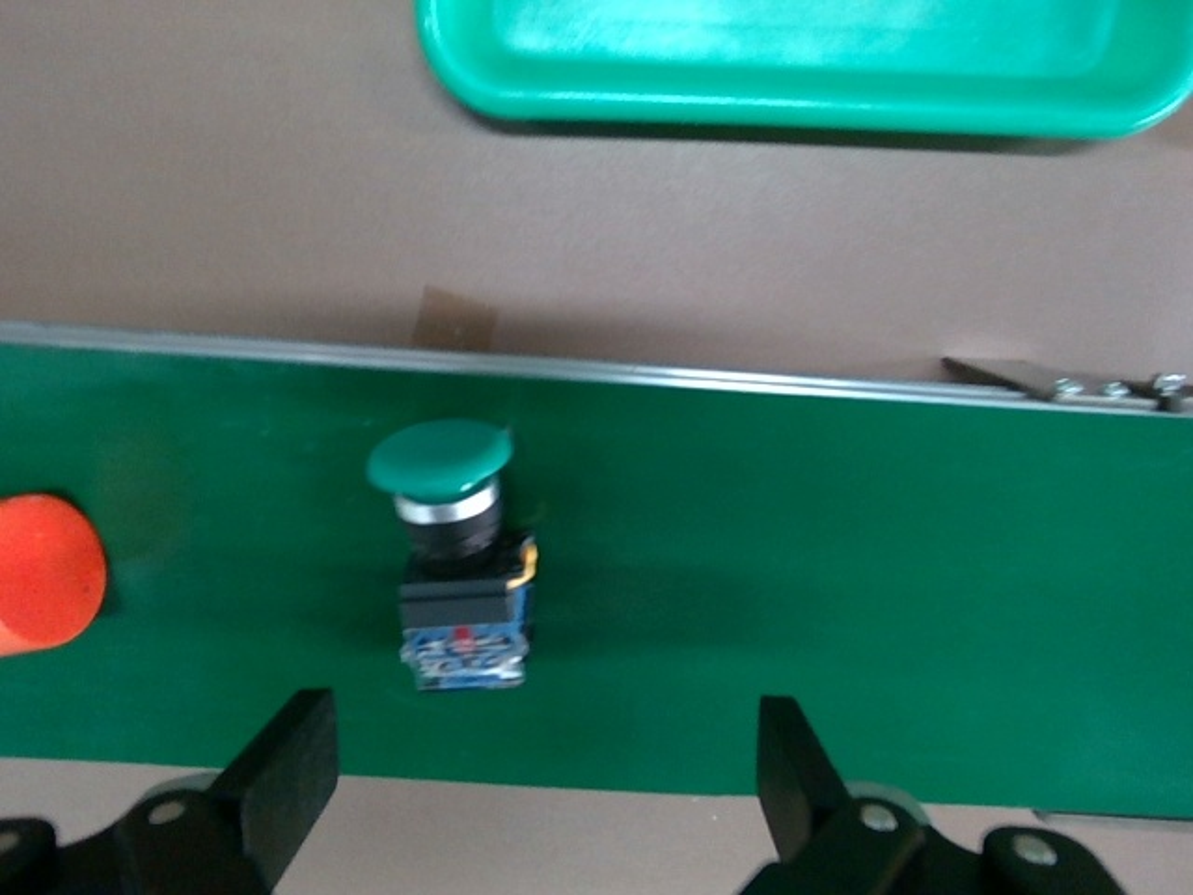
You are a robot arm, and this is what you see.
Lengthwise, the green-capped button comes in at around 4.0 centimetres.
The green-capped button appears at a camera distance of 20.0 centimetres.
